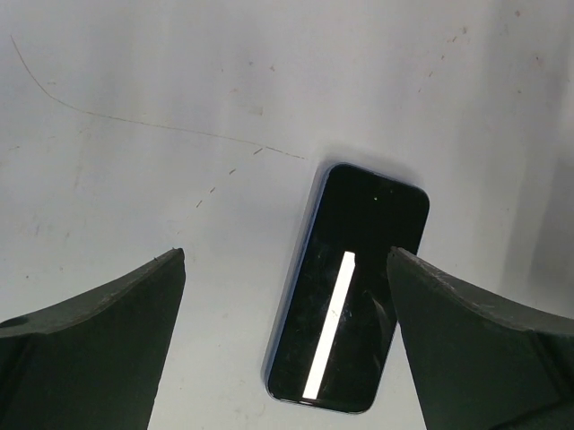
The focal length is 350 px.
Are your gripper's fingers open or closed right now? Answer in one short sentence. My gripper is open.
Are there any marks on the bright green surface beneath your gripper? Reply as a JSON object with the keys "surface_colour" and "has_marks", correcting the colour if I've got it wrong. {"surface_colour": "pale greyish white, not bright green", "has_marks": true}
Q: distance between the spot at x=50, y=271 and the phone at pixel x=350, y=288? approximately 0.171 meters
Which is nearest the camera out of the spot at x=50, y=271 and the spot at x=446, y=171? the spot at x=50, y=271
i need the depth for the phone at pixel x=350, y=288 approximately 0.217 meters
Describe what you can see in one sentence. A glossy black rectangular object with rounded corners and a white strip on it lies on a pale, scuffed surface, with two dark gripper fingers reaching in from the lower left and right.
Is the spot at x=286, y=88 less than 0.31 meters out from the lens? (yes/no) yes
